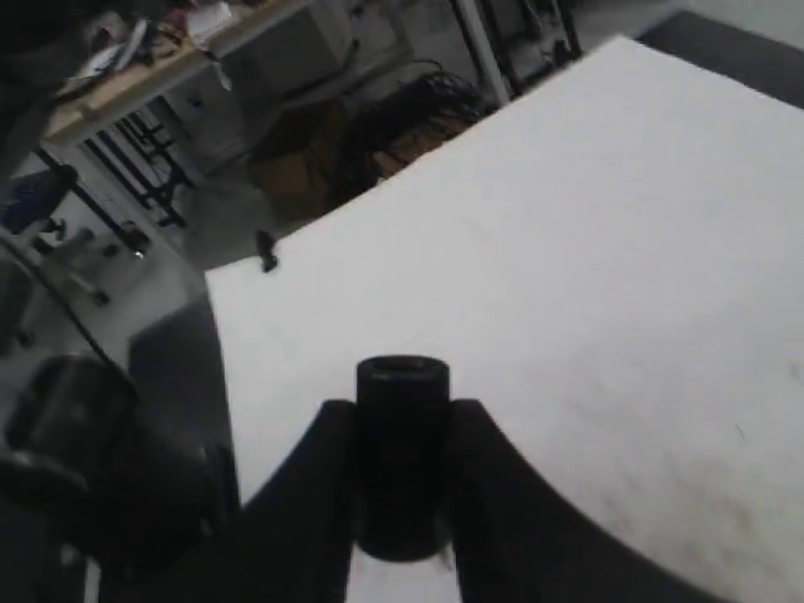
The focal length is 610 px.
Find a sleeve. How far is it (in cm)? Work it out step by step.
Location: (403, 464)
Opposite edges: (403, 356), (403, 562)
Apparent span = 562 - 356 = 206 px
Physical span ≈ 3.5 cm
Distance = focal length · physical span / apparent span = 610 · 3.5 / 206 = 10.4 cm
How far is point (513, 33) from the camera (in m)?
2.420
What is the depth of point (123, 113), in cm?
160.5
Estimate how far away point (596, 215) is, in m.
0.558
